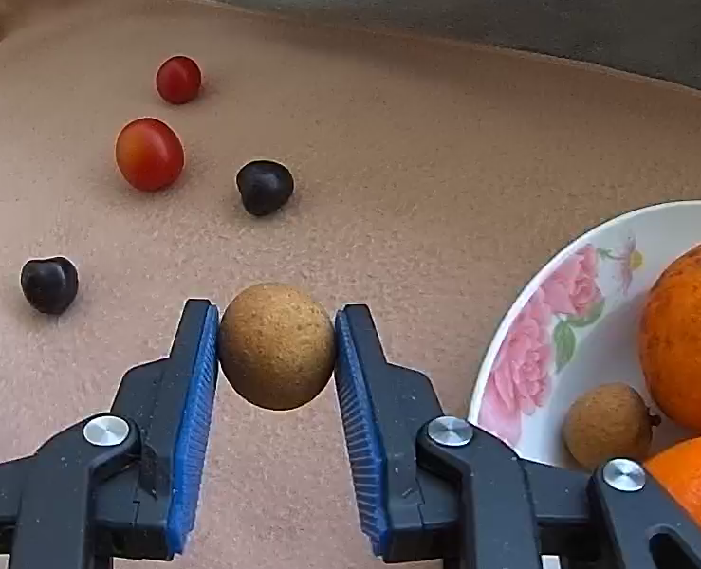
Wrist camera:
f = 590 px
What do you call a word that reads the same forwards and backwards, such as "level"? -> A word that reads the same both ways is called a palindrome.
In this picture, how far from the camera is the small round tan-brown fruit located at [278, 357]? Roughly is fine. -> 5 inches
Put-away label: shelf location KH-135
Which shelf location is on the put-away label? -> KH-135
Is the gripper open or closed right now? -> The gripper is closed around a small round object, with its jaws held apart by it.
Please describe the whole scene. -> A black gripper is holding a small round brown fruit above a tan surface. Two red tomato-like fruits and two dark, nearly black fruits lie on the surface. On the right is a white plate with a pink flower pattern, holding orange fruits and another small brown one.
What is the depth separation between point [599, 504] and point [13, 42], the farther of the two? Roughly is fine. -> 11 inches
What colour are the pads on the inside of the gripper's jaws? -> Blue
